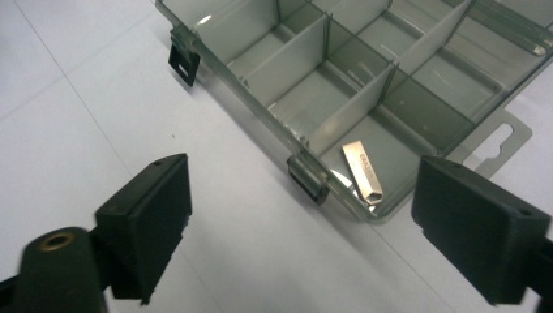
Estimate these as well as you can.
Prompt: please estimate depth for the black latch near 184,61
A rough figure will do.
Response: 19 centimeters

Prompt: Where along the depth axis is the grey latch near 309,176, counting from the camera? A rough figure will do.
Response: 14 centimeters

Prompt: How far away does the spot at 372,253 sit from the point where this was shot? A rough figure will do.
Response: 15 centimeters

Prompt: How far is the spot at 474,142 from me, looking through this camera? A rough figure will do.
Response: 13 centimeters

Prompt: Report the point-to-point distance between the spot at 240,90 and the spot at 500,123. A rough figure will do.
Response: 13 centimeters

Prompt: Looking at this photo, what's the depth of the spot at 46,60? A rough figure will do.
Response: 23 centimeters

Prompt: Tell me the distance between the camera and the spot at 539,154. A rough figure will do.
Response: 16 centimeters

